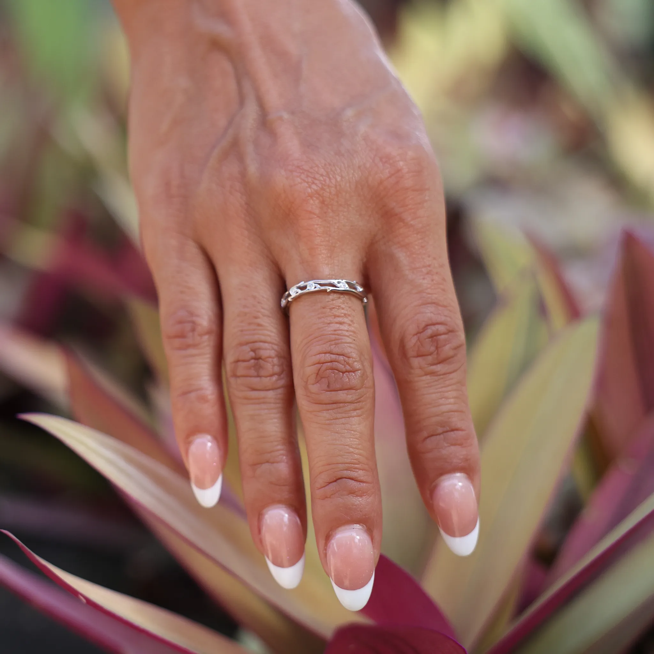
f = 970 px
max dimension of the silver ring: 20 mm
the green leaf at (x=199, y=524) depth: 247 mm
